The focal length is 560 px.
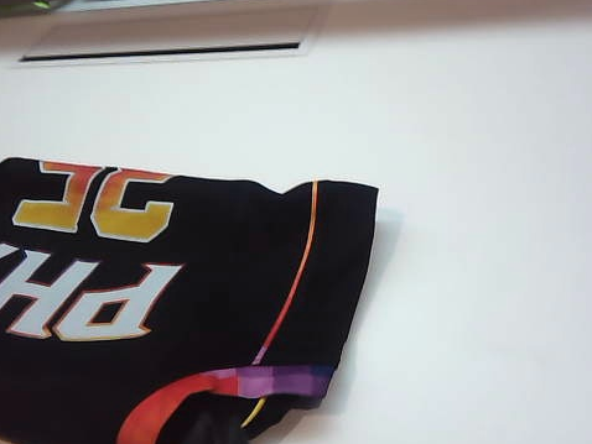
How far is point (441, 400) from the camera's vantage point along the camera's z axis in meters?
0.286

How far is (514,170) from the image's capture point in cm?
40.0

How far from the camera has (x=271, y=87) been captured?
545 millimetres

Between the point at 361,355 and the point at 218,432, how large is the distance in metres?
0.089

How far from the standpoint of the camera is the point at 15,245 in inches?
17.07

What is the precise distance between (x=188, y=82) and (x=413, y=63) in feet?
0.745

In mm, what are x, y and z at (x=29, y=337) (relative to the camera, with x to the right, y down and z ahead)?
(-169, 73, 353)

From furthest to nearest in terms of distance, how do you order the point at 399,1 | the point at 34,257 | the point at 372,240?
the point at 399,1 > the point at 34,257 > the point at 372,240

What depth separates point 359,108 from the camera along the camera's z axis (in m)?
0.491

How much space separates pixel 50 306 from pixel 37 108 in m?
0.316

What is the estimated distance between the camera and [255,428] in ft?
0.919

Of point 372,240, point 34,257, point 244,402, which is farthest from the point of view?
point 34,257

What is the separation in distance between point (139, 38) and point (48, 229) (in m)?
0.339

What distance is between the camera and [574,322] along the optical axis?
1.001 feet

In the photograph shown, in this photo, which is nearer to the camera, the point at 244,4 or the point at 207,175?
the point at 207,175

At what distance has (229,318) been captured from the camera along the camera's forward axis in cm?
33.4

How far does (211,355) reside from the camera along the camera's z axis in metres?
0.314

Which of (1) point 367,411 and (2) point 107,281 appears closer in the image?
(1) point 367,411

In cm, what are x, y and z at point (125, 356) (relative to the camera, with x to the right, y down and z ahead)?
(-9.9, 7.8, 32.3)

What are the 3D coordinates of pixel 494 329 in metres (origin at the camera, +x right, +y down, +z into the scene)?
(0.107, 0.058, 0.310)

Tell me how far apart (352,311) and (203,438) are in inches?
9.61

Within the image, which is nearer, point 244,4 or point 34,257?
point 34,257
